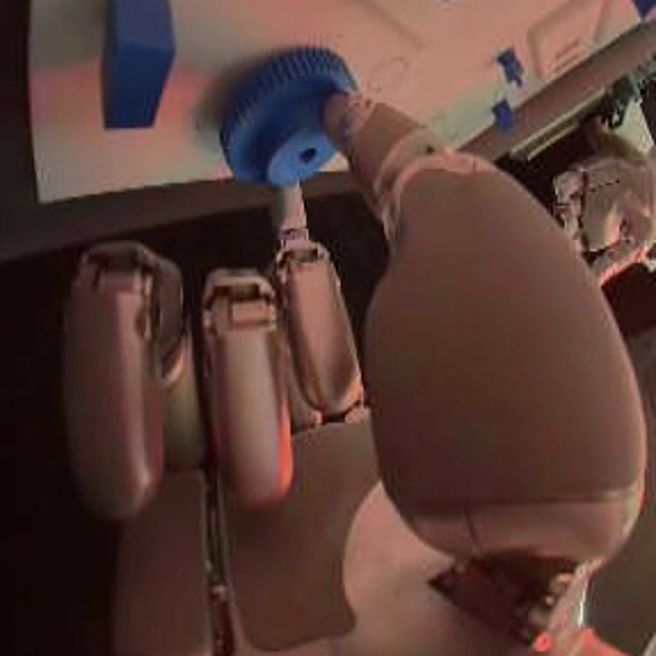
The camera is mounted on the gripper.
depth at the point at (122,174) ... 12.4 cm
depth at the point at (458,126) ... 24.6 cm
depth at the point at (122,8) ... 4.0 cm
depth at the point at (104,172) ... 11.7 cm
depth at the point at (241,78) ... 9.8 cm
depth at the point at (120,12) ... 4.0 cm
